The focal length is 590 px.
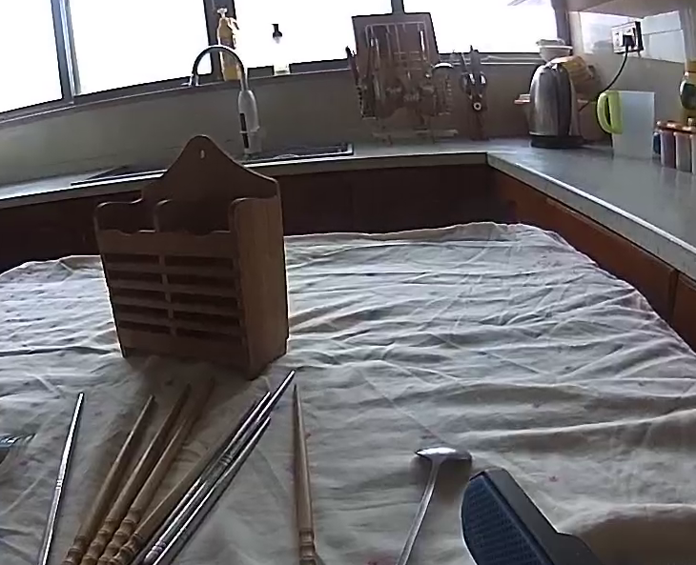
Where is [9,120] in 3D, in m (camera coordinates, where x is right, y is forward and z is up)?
(-1.322, 2.000, 0.672)

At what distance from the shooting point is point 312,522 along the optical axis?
0.285 m

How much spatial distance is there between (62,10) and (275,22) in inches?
36.06

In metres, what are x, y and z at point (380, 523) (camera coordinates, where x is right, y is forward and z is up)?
(0.021, 0.283, -0.122)

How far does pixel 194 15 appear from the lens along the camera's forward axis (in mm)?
2062

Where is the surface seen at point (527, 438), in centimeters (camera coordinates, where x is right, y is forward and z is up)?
(11.5, 34.8, -9.5)

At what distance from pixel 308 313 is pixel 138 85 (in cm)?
189.8

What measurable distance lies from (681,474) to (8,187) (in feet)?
6.790

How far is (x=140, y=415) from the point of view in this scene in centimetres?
38.9

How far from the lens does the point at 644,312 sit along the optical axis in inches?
20.44

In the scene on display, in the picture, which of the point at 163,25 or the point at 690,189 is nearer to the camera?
the point at 690,189

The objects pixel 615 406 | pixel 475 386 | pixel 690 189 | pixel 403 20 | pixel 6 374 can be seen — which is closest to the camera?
pixel 615 406

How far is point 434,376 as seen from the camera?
43.6 centimetres

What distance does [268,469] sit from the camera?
334mm

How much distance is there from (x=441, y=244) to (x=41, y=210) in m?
1.236

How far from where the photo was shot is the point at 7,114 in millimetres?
2068

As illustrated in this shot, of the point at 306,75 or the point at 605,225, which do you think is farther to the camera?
the point at 306,75

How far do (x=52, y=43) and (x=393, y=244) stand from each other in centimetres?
202.6

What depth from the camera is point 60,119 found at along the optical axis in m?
2.002

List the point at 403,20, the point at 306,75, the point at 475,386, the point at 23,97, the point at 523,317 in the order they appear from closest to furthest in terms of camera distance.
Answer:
the point at 475,386 < the point at 523,317 < the point at 403,20 < the point at 306,75 < the point at 23,97

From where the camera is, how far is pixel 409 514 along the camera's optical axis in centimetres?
28.9

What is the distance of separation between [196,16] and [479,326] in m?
2.000

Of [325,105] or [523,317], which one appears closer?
[523,317]
